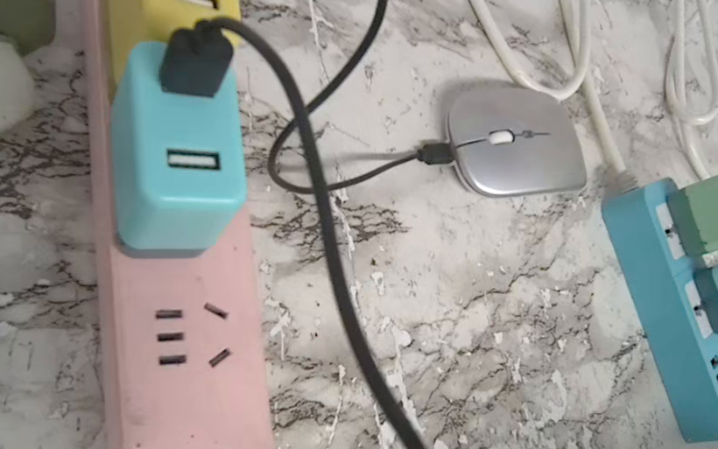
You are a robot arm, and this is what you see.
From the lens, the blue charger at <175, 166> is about 14cm away.
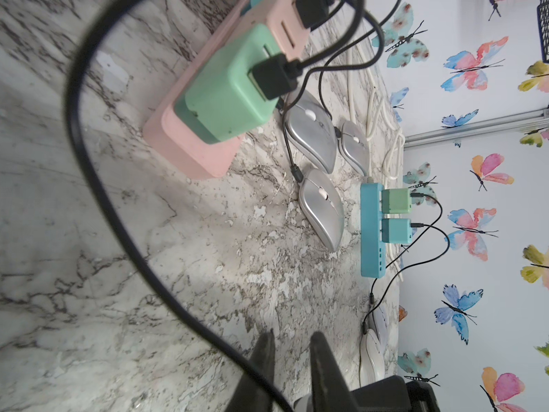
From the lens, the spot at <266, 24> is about 11cm away.
